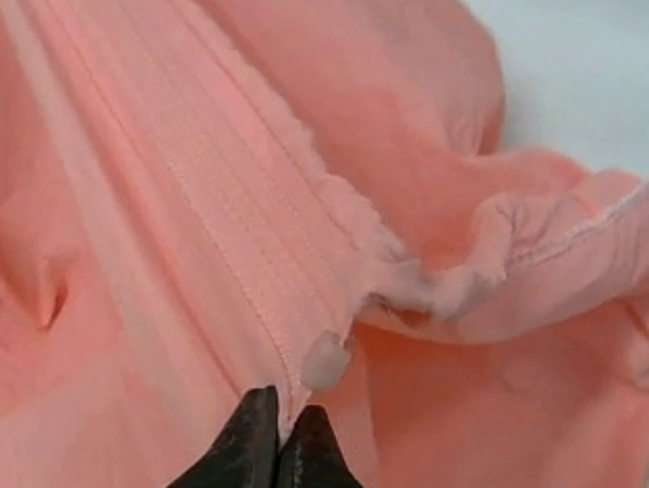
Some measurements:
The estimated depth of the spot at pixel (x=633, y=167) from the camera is 14 in.
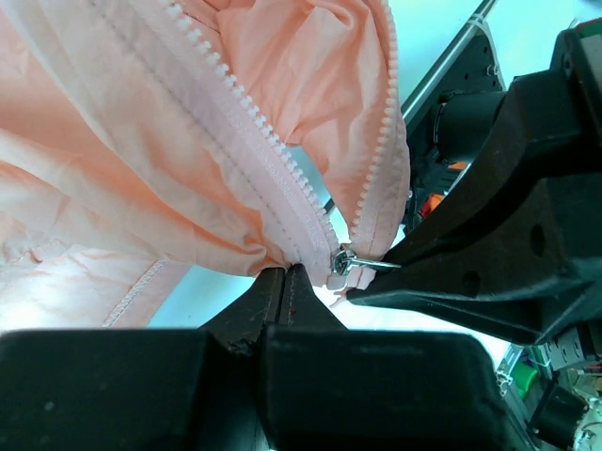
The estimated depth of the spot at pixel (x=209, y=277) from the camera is 10 in.
